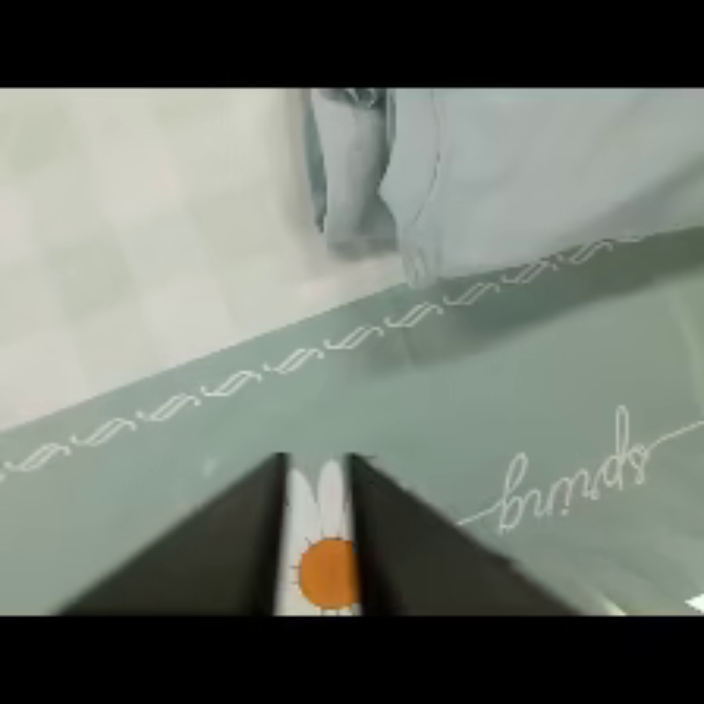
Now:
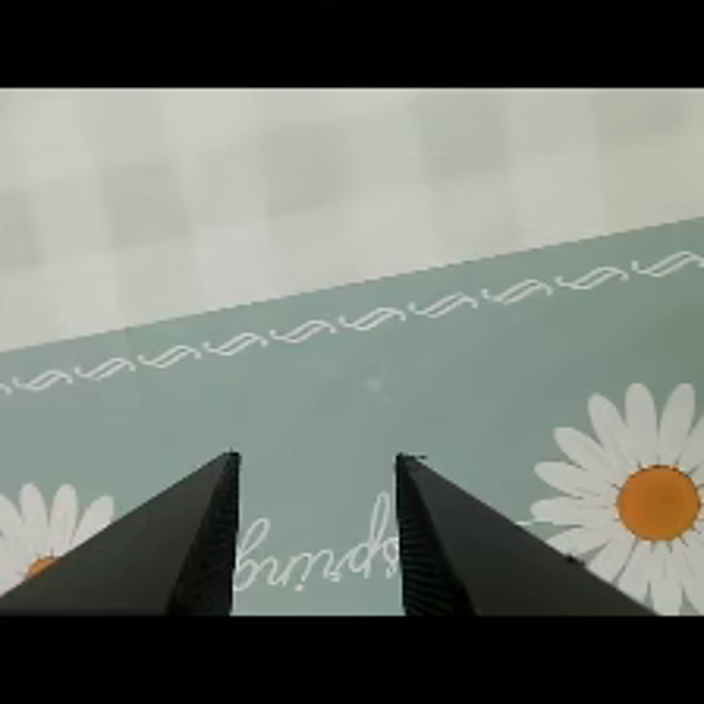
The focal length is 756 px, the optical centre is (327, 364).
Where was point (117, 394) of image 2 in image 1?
out of view
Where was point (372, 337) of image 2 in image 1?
[34, 480]
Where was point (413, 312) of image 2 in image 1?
[70, 448]
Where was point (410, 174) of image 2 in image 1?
[40, 321]
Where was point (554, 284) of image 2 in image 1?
[195, 397]
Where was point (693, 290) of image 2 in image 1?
[315, 380]
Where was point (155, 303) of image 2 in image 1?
out of view
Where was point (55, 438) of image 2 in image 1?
out of view
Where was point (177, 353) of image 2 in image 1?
out of view
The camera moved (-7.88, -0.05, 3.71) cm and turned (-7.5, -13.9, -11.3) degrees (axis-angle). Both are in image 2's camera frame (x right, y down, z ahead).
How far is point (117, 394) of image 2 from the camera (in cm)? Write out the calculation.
Same point in image 1: out of view, so can't triangulate
Depth: about 39.7 cm
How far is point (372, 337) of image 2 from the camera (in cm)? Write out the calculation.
Same point in image 1: (34, 480)
Lens distortion: small
Without the rotation = (34, 480) rotated by (7.5, 13.9, 11.3) degrees = (225, 338)
Parallax in x = 225 - 372 = -147 px
Pixels from centre = 225 - 327 = -102 px
Depth = (focal length * move right - pixels from centre * move ahead) / parallax = (756 * (-7.88) - (-102) * 3.71) / (-147) = (-5957.28 - (-378.42)) / (-147) = -5578.86 / (-147) = 38.0 cm
